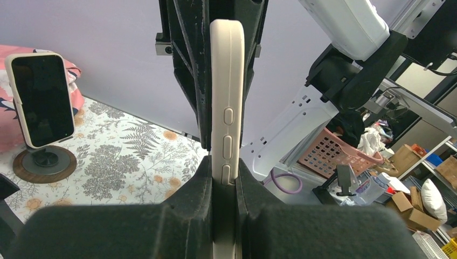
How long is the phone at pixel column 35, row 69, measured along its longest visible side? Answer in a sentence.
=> It's 15.0 cm long.
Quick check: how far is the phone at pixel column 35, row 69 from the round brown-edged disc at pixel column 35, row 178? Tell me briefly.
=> Roughly 18.9 cm.
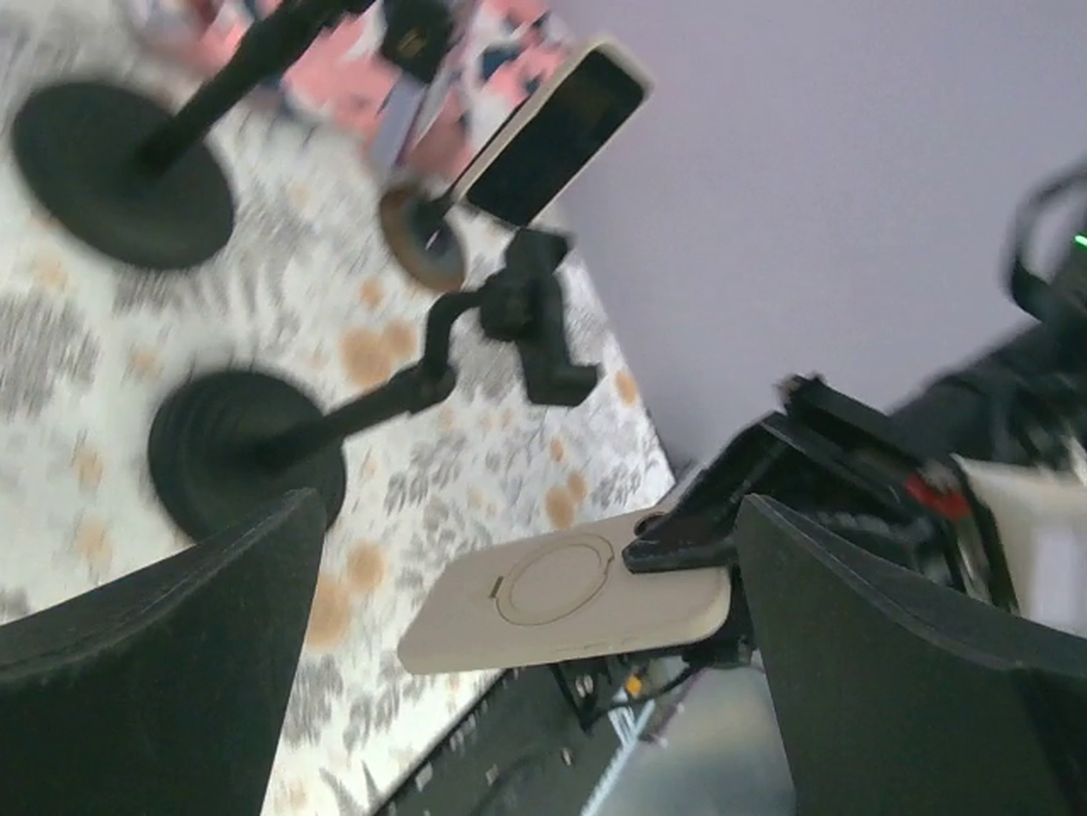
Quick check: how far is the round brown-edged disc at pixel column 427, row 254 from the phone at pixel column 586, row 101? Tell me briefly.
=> Roughly 16.9 cm.
